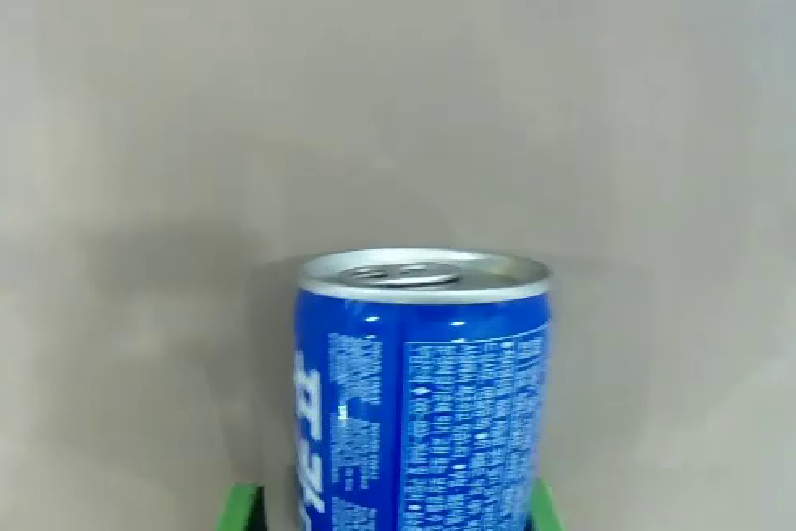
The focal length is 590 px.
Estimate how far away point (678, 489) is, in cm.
15.5
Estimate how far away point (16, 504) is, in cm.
16.9
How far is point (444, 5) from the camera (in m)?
0.12
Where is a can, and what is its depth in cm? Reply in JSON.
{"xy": [424, 480], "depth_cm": 10.2}
